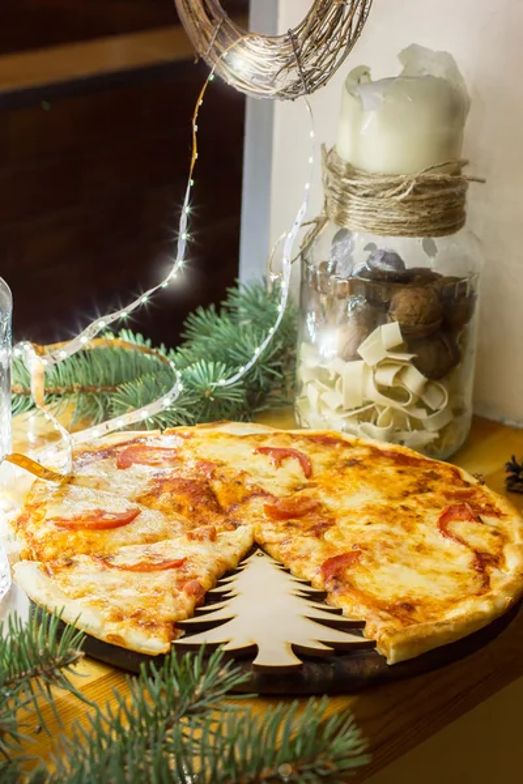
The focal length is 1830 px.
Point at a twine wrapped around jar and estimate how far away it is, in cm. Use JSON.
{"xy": [396, 199], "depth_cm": 127.6}
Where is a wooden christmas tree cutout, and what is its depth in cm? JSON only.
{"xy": [269, 618], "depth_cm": 108.4}
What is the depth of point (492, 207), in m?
1.379
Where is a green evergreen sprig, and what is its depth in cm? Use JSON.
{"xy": [195, 363], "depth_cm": 142.1}
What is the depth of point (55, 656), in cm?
96.8
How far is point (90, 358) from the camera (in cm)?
141.5
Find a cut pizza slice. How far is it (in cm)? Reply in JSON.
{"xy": [134, 588], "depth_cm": 109.9}
